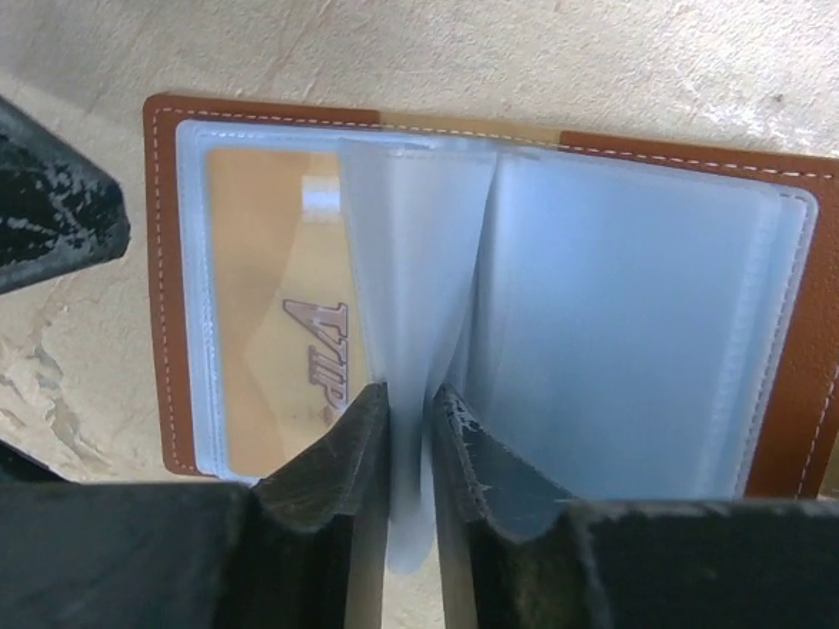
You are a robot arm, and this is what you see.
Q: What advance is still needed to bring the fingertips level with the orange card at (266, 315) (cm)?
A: 2.0 cm
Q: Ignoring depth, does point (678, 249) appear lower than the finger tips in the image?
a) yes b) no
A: b) no
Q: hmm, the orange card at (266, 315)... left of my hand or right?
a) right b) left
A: b) left
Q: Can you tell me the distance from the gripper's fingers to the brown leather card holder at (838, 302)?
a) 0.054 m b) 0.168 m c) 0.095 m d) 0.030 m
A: c) 0.095 m
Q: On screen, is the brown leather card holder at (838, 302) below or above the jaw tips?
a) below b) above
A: b) above
